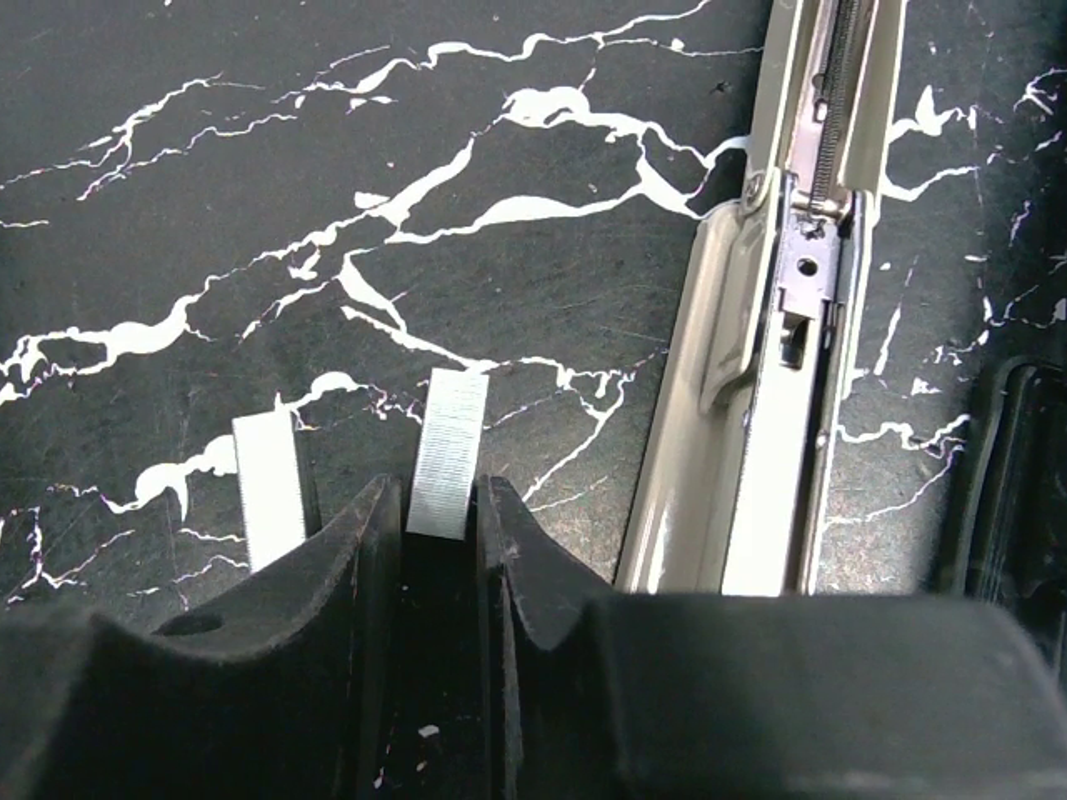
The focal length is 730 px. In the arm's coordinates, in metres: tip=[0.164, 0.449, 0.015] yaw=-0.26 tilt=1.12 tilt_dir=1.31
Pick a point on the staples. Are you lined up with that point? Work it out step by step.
Staples: pixel (449, 455)
Going straight down, the gripper lands at: (435, 494)
Gap right in the picture ≈ 0.003 m
Gap up in the picture ≈ 0.008 m
Picture right, in the arm's axes = (cos(yaw), sin(yaw)) = (cos(-0.26), sin(-0.26)) = (0.966, -0.257)
Picture up, in the arm's axes = (-sin(yaw), cos(yaw)) = (0.257, 0.966)
Move = gap right × picture right + gap up × picture up = 0.003 × (0.966, -0.257) + 0.008 × (0.257, 0.966) = (0.005, 0.007) m
Target = tip + move = (0.164, 0.449) + (0.005, 0.007) = (0.169, 0.456) m
Length of the move = √(0.005² + 0.007²) = 0.009 m
Lined up (within 0.02 m)? 0.009 < 0.02, so yes
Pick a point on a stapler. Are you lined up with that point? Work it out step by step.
Stapler: pixel (766, 334)
Going straight down, the gripper lands at: (435, 494)
Gap right in the picture ≈ 0.063 m
Gap up in the picture ≈ 0.026 m
Picture right, in the arm's axes = (cos(yaw), sin(yaw)) = (cos(-0.26), sin(-0.26)) = (0.966, -0.257)
Picture up, in the arm's axes = (-sin(yaw), cos(yaw)) = (0.257, 0.966)
Move = gap right × picture right + gap up × picture up = 0.063 × (0.966, -0.257) + 0.026 × (0.257, 0.966) = (0.068, 0.009) m
Target = tip + move = (0.164, 0.449) + (0.068, 0.009) = (0.232, 0.458) m
Length of the move = √(0.068² + 0.009²) = 0.069 m
Lined up (within 0.02 m)? 0.069 ≥ 0.02, so no
